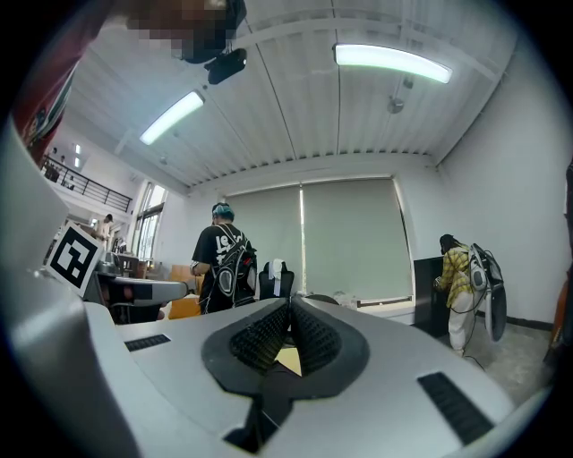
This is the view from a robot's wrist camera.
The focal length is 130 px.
Find the depth of point column 186, row 259. Reply in plain English.
About 9.3 ft from the camera.

I want to know how far point column 174, row 271 is from the camera. Reply in plain English.
I'd say 8.8 ft.

Tell me which of point column 183, row 218 and point column 259, row 176 is more distant from the lens. Reply in plain English.
Point column 183, row 218 is further.

How far into the scene is point column 235, row 222, counting from the camera? Reply in plain English.
About 9.6 ft from the camera.

